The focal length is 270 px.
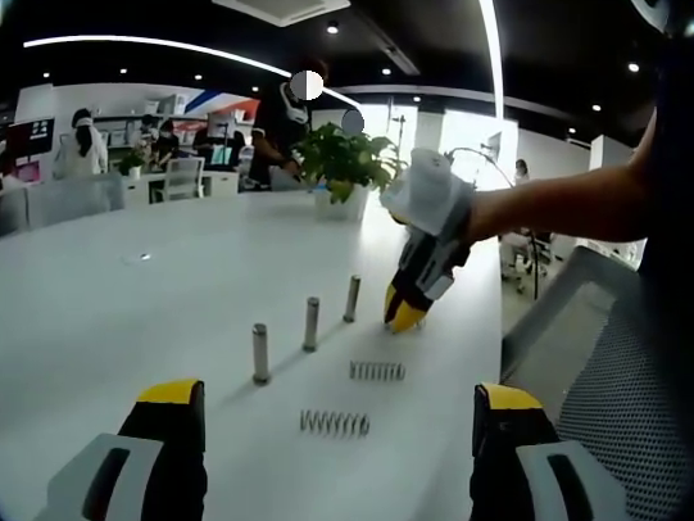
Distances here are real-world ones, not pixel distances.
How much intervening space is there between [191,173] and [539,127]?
5356mm

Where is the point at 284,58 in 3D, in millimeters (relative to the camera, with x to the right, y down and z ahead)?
(-1030, -3309, 3463)

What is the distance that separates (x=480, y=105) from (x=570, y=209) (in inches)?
196.85

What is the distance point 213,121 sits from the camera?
347.4cm

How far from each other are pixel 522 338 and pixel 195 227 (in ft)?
2.43

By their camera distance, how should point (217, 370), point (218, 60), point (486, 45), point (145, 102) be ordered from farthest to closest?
point (218, 60), point (145, 102), point (486, 45), point (217, 370)

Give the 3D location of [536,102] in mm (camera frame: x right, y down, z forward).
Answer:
(3028, -2523, 2980)

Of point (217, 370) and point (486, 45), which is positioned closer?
point (217, 370)

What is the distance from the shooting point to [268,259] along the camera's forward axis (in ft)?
1.61

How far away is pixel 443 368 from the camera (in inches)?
10.12

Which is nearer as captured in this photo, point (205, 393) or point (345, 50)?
point (205, 393)

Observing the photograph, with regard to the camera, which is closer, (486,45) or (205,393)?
(205,393)

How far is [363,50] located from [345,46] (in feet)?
0.97

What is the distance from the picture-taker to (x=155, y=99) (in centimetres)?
315.1

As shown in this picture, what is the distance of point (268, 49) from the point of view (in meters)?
3.16

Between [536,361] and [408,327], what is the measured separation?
15.8 centimetres

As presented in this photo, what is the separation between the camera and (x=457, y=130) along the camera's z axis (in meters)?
4.22

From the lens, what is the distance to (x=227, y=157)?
11.869 feet

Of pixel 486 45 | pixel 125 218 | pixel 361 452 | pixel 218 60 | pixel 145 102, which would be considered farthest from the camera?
pixel 218 60

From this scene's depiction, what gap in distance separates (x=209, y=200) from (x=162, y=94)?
4.25 meters

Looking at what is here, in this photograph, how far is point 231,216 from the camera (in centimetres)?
81.2

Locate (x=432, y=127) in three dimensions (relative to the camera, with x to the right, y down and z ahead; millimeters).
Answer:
(1604, -2477, 4462)

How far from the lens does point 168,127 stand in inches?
134.89
